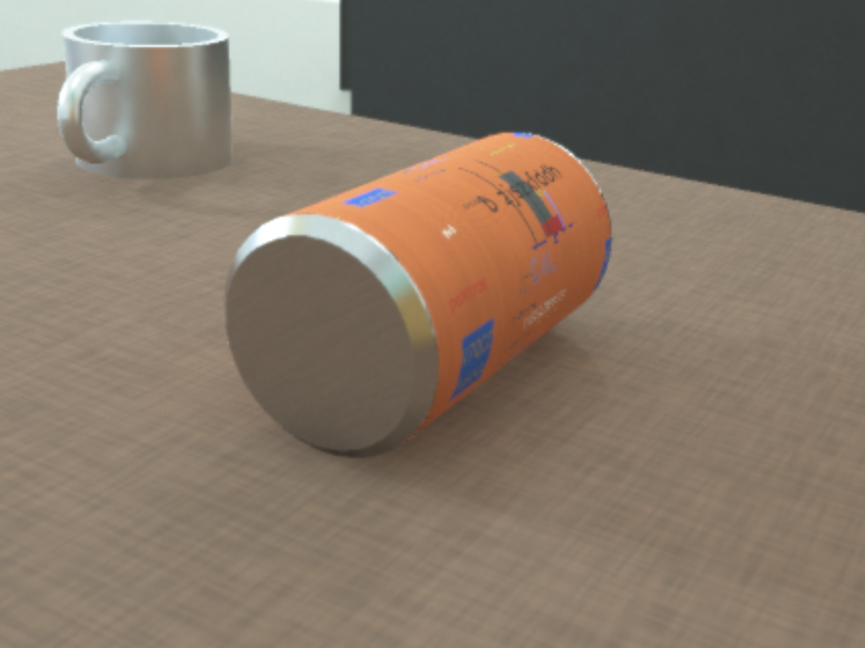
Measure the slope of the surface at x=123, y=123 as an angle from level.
~90°
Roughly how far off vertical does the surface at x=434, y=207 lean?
~67°
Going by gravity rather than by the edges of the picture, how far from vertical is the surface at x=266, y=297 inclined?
~0°
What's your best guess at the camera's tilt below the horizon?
~23°
